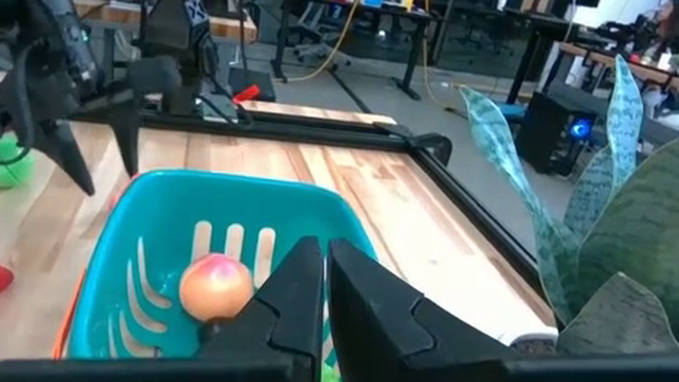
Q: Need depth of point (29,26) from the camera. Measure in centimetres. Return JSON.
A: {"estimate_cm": 35.1}
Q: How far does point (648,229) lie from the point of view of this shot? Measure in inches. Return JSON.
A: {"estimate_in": 9.6}
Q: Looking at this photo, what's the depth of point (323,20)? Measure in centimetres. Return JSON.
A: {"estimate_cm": 368.5}
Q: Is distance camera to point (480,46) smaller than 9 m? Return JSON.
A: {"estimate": true}
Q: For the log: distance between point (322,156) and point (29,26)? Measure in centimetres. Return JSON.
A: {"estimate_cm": 53.7}
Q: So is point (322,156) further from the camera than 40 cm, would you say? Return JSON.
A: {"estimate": true}
